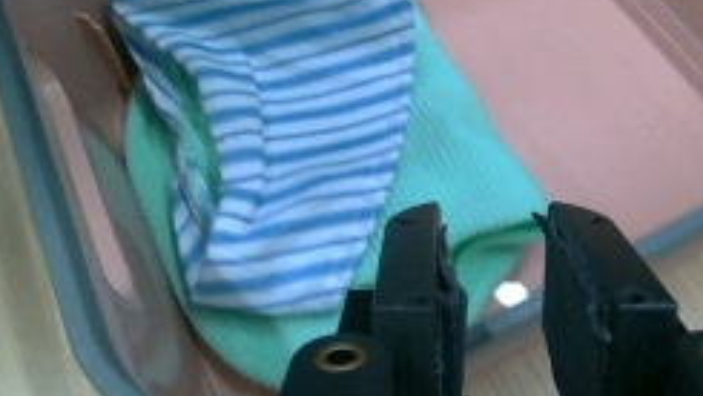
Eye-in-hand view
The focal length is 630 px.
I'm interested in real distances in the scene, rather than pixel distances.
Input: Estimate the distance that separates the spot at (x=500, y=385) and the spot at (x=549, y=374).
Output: 1.8 cm.
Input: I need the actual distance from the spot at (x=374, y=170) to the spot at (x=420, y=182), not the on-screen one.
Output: 1.6 cm.
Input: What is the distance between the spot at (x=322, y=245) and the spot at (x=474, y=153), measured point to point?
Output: 6.2 cm.
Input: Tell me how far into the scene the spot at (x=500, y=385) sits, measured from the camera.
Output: 20.5 cm.
